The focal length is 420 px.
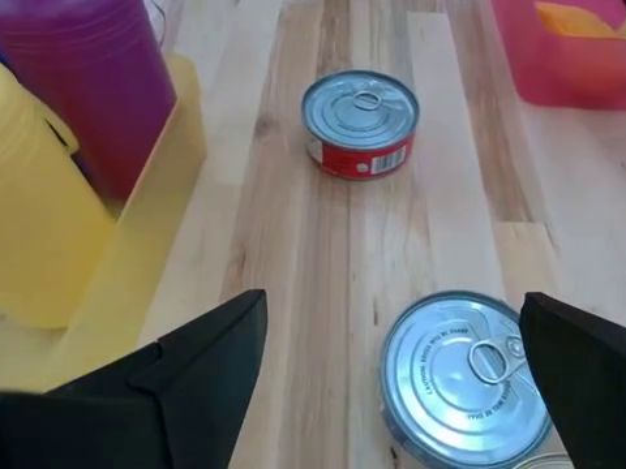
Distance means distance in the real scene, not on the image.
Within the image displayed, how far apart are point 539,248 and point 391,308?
110mm

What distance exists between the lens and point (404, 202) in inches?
11.60

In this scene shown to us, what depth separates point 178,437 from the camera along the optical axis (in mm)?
66

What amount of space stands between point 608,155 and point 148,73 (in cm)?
33.2

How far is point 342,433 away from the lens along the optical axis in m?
0.213

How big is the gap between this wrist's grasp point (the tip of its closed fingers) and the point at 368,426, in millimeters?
133

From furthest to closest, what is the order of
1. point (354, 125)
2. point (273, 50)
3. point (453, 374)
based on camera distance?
point (273, 50) → point (354, 125) → point (453, 374)

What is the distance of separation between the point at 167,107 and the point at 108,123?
1.42 inches

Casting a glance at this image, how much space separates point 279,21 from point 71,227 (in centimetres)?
31.2

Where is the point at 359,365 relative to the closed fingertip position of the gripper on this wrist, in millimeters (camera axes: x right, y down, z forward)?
(5, 53, 124)

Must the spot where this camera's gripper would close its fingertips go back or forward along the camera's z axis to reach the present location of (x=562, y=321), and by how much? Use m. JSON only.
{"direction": "back", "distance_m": 0.025}

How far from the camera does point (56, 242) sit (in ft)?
0.686

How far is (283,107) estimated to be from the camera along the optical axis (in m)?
0.355

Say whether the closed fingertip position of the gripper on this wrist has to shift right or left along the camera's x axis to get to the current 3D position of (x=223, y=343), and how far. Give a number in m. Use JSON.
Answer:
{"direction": "left", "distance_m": 0.037}

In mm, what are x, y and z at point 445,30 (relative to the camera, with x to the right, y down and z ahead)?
(134, -206, 415)

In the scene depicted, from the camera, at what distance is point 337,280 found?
262 mm

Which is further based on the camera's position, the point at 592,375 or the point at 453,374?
the point at 453,374

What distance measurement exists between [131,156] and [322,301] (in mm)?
145

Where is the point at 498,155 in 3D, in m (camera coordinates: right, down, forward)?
(0.145, -0.061, 0.317)

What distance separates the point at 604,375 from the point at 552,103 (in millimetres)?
342

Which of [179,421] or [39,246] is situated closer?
[179,421]

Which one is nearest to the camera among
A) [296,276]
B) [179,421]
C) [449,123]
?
[179,421]

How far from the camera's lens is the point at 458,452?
17.8 centimetres

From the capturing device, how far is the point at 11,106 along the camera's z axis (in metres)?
0.170

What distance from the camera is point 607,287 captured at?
0.819 feet

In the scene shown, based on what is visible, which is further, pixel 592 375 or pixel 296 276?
pixel 296 276

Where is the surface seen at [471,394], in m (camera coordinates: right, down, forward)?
(0.074, 0.075, 0.191)
